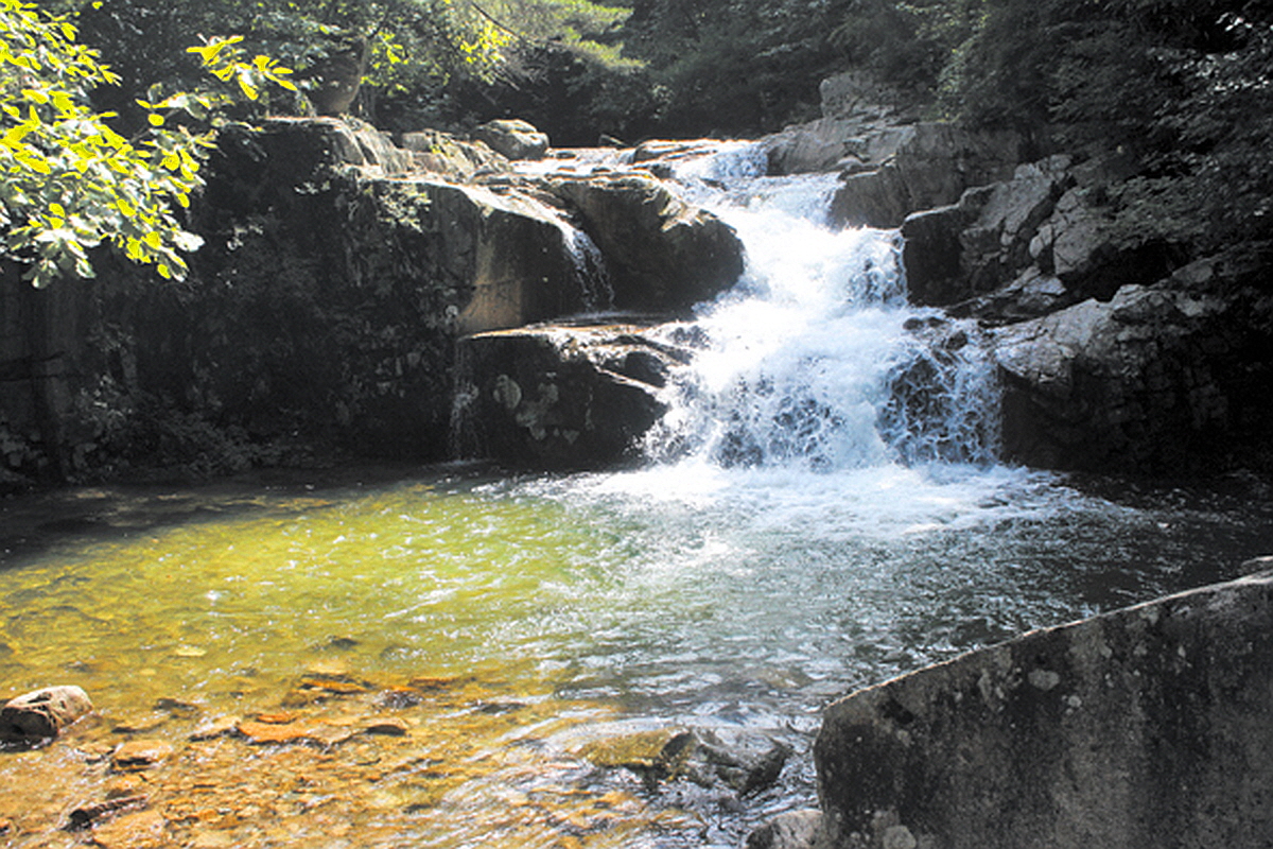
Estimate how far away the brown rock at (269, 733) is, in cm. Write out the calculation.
Edge pixels: (237, 731), (310, 734)
Physical size ≈ 32.6 cm
Size in the image = √((310 - 237)² + (734 - 731)²) = 73 px
Focal length ≈ 820 px
Depth = focal length × physical size / size in the image = 820 × 32.6 / 73 = 366.2 cm
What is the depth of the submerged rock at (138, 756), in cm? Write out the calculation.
Edge pixels: (112, 755), (172, 752)
Physical size ≈ 25.0 cm
Size in the image = √((172 - 112)² + (755 - 752)²) = 60 px
Depth = focal length × physical size / size in the image = 820 × 25.0 / 60 = 341.7 cm
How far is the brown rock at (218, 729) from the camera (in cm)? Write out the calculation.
Edge pixels: (190, 734), (241, 721)
Physical size ≈ 23.5 cm
Size in the image = √((241 - 190)² + (734 - 721)²) = 53 px
Depth = focal length × physical size / size in the image = 820 × 23.5 / 53 = 363.6 cm
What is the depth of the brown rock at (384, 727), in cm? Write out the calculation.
Edge pixels: (364, 726), (408, 726)
Physical size ≈ 19.8 cm
Size in the image = 408 - 364 = 44 px
Depth = focal length × physical size / size in the image = 820 × 19.8 / 44 = 369.0 cm
